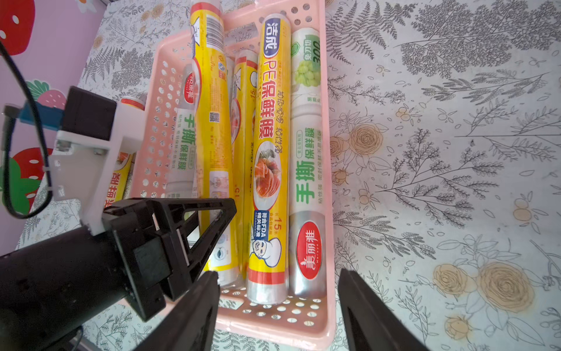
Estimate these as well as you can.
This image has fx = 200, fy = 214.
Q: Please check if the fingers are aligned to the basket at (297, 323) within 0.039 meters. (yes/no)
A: no
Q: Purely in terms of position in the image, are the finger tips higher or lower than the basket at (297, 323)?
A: higher
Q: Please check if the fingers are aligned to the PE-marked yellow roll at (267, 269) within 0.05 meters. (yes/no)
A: no
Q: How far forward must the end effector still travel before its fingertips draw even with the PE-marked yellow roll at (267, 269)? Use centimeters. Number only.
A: 6.5
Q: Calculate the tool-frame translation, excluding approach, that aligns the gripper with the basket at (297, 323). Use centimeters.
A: right: 1.6; down: 9.5
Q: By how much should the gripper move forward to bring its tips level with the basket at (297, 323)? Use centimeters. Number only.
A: 3.5
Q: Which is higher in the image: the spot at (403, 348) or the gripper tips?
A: the gripper tips
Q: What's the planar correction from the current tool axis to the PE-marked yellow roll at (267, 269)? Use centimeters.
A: left: 1.0; down: 7.1
